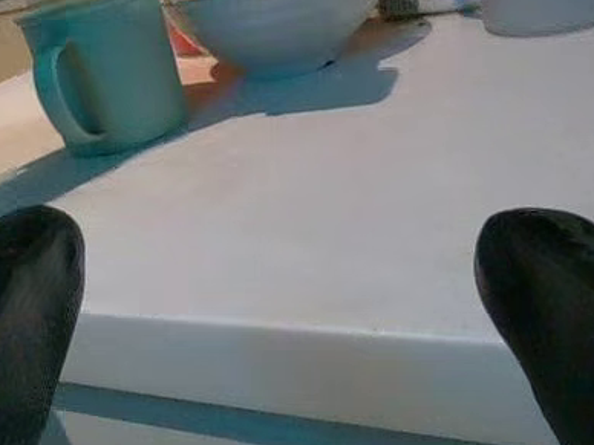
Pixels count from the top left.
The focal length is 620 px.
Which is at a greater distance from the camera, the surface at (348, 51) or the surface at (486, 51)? the surface at (348, 51)
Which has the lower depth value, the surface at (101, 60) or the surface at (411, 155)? the surface at (411, 155)
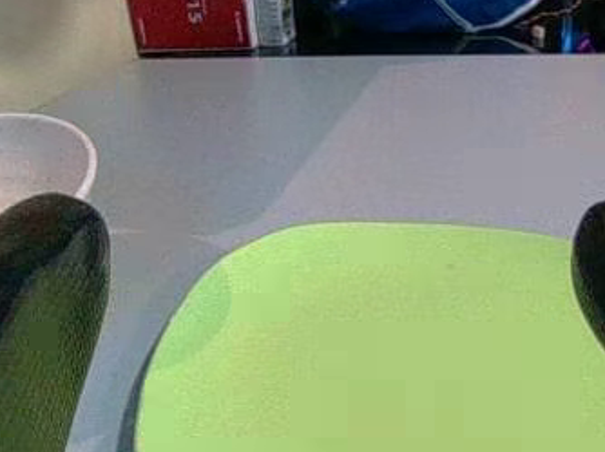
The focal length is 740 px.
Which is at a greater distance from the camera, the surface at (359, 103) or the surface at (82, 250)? the surface at (359, 103)
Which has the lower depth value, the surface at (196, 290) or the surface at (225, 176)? the surface at (196, 290)
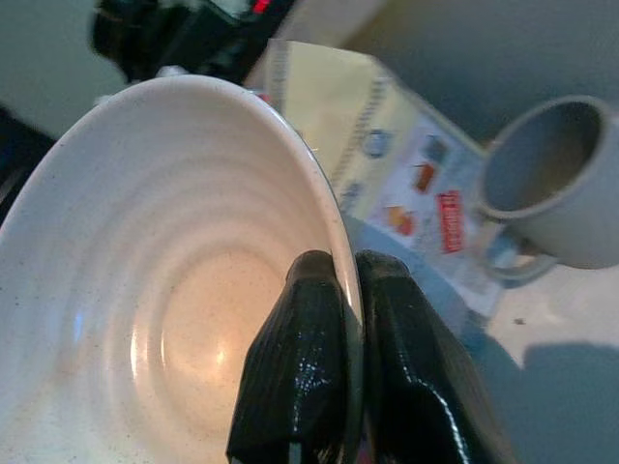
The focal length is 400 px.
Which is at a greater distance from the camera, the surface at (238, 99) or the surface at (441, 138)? the surface at (441, 138)
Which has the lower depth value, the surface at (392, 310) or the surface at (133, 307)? the surface at (392, 310)
